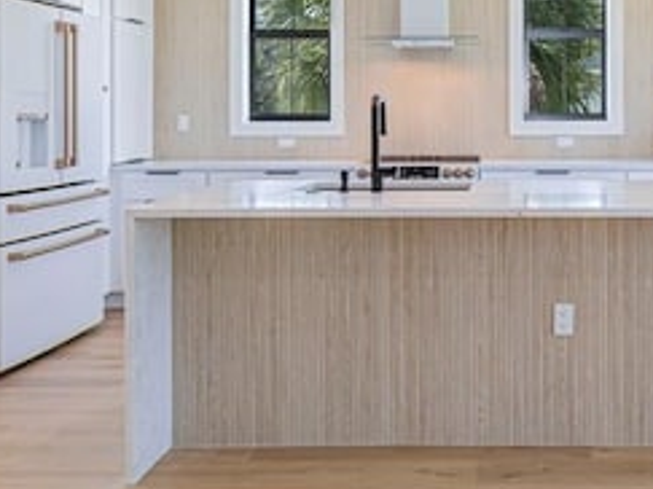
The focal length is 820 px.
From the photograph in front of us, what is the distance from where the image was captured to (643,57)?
5140mm

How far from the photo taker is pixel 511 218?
2725mm

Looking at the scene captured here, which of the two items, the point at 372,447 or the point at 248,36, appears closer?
the point at 372,447

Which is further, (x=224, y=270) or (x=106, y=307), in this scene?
(x=106, y=307)

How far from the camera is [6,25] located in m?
3.96

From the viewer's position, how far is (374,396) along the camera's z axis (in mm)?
3087

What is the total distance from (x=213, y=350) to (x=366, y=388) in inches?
22.2

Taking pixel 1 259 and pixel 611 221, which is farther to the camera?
pixel 1 259

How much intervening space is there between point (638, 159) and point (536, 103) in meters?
0.79

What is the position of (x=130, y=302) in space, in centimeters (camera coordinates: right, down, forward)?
(-60, 17, 287)

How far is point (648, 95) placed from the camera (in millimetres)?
5180

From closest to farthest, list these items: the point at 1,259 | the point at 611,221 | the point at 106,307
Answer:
the point at 611,221 < the point at 1,259 < the point at 106,307

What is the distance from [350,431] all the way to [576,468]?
2.66 ft

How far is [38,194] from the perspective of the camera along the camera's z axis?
14.2 ft

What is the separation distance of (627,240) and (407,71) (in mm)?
2963

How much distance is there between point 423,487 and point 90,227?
9.13ft

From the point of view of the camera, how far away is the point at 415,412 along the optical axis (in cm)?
307

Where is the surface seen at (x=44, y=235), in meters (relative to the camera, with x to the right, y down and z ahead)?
(-1.34, -0.08, 4.39)

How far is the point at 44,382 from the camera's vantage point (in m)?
4.10

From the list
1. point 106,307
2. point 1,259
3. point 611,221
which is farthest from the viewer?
point 106,307

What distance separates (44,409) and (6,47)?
1.61m

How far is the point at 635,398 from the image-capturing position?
2907mm

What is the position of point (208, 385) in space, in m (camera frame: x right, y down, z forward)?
(-0.39, 0.48, 3.19)
